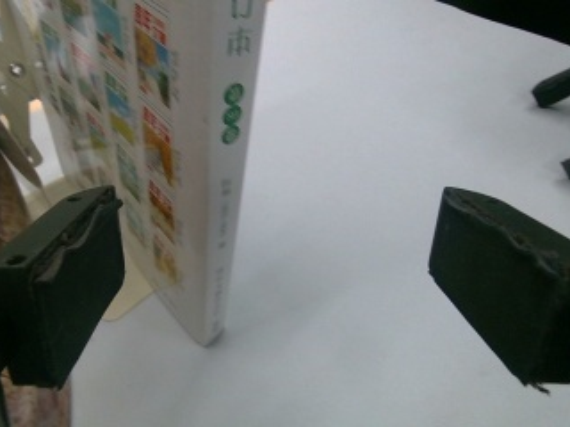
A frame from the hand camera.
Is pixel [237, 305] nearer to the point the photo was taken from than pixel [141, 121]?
no
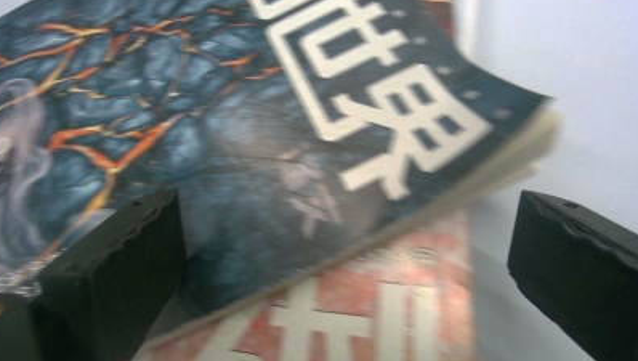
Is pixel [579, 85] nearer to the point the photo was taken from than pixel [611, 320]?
no
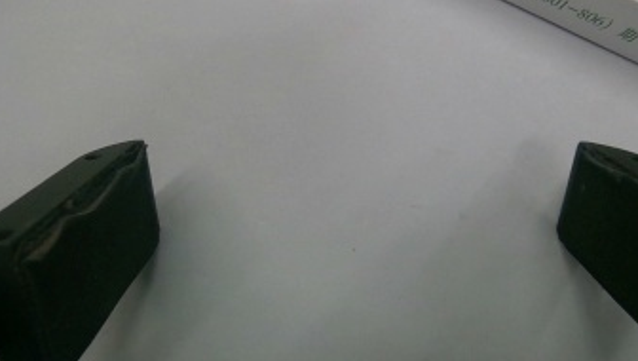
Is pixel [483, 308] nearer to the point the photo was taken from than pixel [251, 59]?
yes
